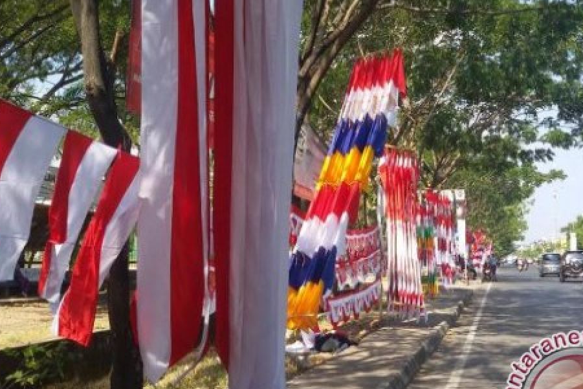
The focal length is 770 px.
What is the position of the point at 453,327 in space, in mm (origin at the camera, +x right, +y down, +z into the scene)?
(3488, 2864, 16741)

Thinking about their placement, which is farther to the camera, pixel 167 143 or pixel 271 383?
pixel 271 383

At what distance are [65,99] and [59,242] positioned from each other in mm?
15098

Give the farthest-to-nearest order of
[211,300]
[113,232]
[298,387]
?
[298,387], [211,300], [113,232]

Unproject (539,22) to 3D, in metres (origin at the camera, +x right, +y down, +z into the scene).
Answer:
(4.58, -3.18, 14.57)

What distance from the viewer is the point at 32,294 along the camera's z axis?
18017mm

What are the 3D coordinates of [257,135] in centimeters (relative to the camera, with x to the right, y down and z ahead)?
(-30, -52, 681)

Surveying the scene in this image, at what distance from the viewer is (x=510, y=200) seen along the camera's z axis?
63481 millimetres

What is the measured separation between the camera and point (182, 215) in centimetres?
594

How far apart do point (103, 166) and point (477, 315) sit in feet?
52.7

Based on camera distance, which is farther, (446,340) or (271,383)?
(446,340)

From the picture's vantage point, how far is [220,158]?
668 centimetres

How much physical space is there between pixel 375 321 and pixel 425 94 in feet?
25.8

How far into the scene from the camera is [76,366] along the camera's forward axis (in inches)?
330

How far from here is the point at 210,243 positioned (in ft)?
21.8

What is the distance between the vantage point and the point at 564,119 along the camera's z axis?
25723 millimetres

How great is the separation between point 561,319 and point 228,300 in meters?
12.7

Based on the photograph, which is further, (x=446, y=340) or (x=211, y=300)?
(x=446, y=340)

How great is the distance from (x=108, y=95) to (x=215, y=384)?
4.09 meters

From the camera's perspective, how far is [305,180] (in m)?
12.3

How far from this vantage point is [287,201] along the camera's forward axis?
7.11 meters

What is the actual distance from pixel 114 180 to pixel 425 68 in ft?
45.3

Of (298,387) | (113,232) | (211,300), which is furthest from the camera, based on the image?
(298,387)
